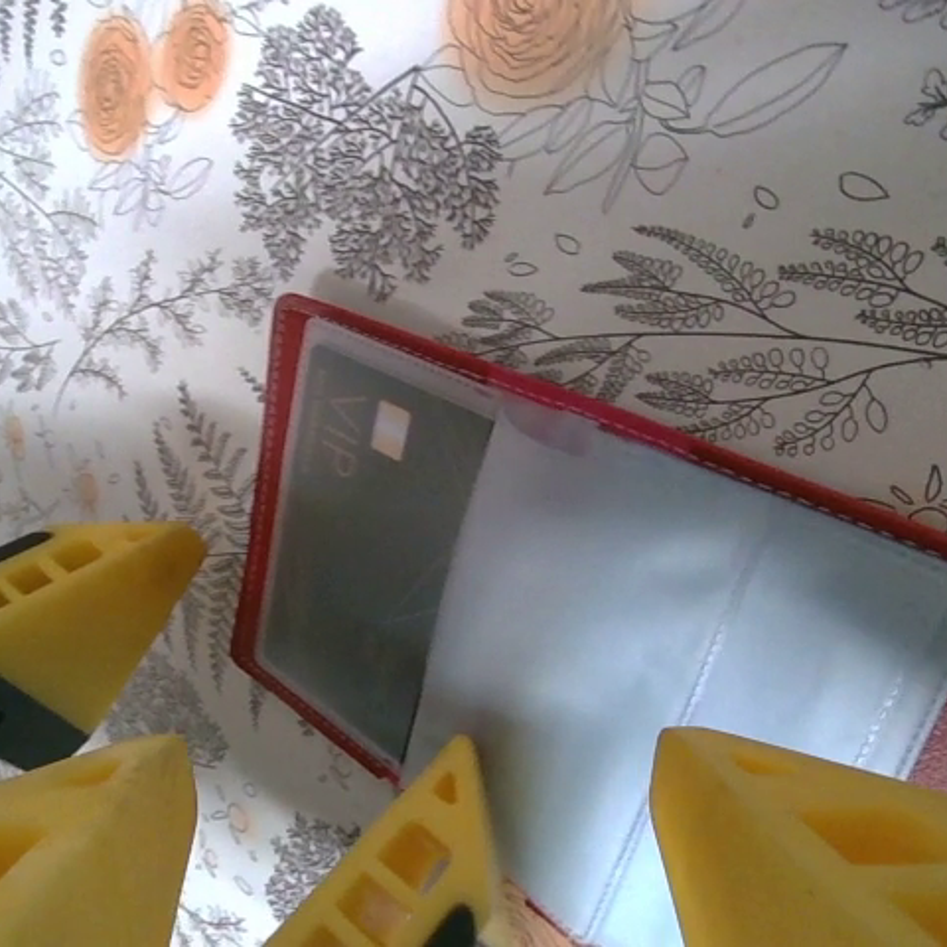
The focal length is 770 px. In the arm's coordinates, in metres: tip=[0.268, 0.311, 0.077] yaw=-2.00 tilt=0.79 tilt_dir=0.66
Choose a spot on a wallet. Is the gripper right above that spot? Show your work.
Wallet: pixel (502, 561)
Spot straight below the gripper: (635, 646)
Error right in the image ≈ -0.026 m
Error up in the image ≈ 0.013 m
Image right, in the arm's axes = (cos(yaw), sin(yaw)) = (cos(-2.00), sin(-2.00)) = (-0.416, -0.909)
Image up, in the arm's axes = (-sin(yaw), cos(yaw)) = (0.909, -0.416)
Move = error right · image right + error up · image up = -0.026 · (-0.416, -0.909) + 0.013 · (0.909, -0.416) = (0.023, 0.018) m
Goal = tip + move = (0.268, 0.311) + (0.023, 0.018) = (0.291, 0.329) m
Length of the move = √(0.023² + 0.018²) = 0.029 m
Lined up (within 0.02 m)? 0.029 ≥ 0.02, so no
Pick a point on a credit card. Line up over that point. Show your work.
Credit card: pixel (383, 462)
Spot straight below the gripper: (635, 646)
Error right in the image ≈ -0.057 m
Error up in the image ≈ 0.030 m
Image right, in the arm's axes = (cos(yaw), sin(yaw)) = (cos(-2.00), sin(-2.00)) = (-0.416, -0.909)
Image up, in the arm's axes = (-sin(yaw), cos(yaw)) = (0.909, -0.416)
Move = error right · image right + error up · image up = -0.057 · (-0.416, -0.909) + 0.030 · (0.909, -0.416) = (0.051, 0.039) m
Goal = tip + move = (0.268, 0.311) + (0.051, 0.039) = (0.319, 0.350) m
Length of the move = √(0.051² + 0.039²) = 0.064 m
Lined up before moving (within 0.02 m)? 0.064 ≥ 0.02, so no
